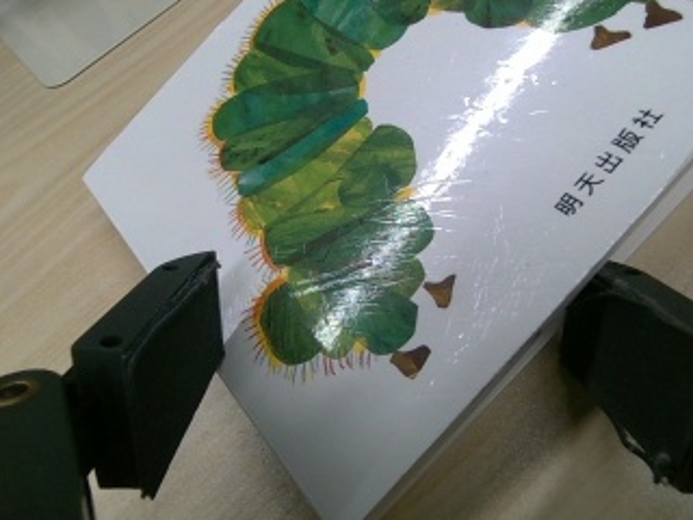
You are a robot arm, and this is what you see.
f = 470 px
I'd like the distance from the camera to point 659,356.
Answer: The z-distance from the camera to point 659,356 is 67 mm.
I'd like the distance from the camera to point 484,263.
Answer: The z-distance from the camera to point 484,263 is 81 mm.
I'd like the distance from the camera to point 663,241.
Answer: The z-distance from the camera to point 663,241 is 110 mm.
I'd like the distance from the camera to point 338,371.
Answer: The z-distance from the camera to point 338,371 is 82 mm.
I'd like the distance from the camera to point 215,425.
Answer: The z-distance from the camera to point 215,425 is 115 mm.
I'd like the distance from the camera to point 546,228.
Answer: The z-distance from the camera to point 546,228 is 79 mm.
